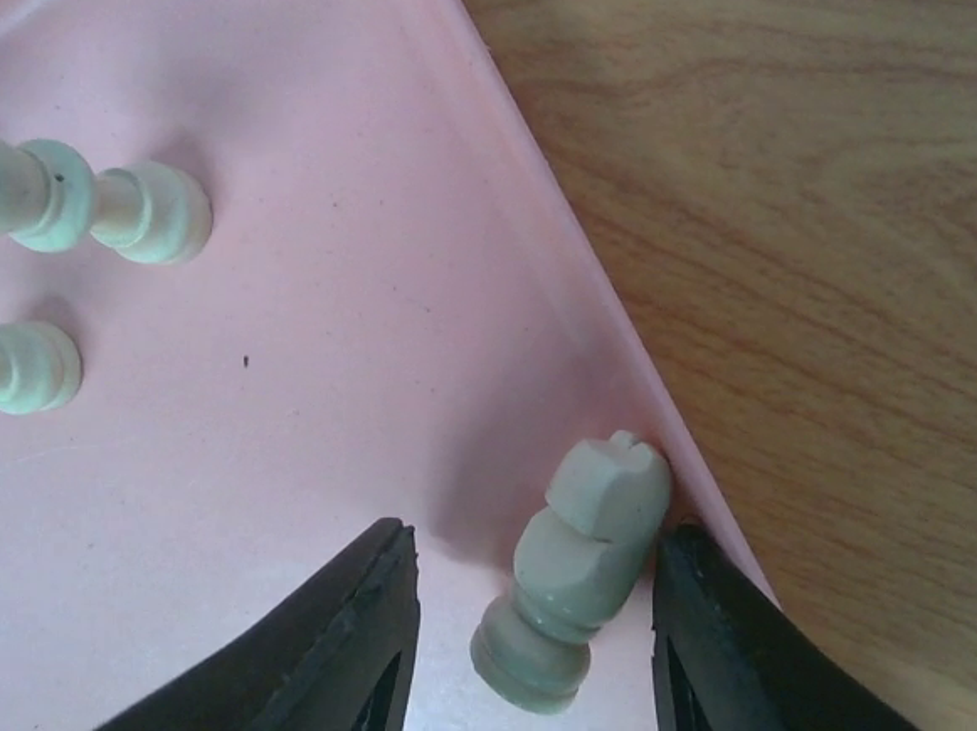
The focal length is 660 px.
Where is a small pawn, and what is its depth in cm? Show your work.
Pixel: (39, 365)
Edges: (39, 321), (39, 410)
Size in pixels = 410 - 321 = 89 px
Actual size ≈ 1.5 cm
Distance = focal length × actual size / size in pixels = 660 × 1.5 / 89 = 11.1 cm
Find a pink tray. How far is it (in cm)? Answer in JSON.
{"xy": [394, 335], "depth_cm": 10.3}
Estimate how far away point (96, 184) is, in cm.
8.9
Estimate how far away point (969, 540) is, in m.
0.092
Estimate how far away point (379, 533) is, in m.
0.084
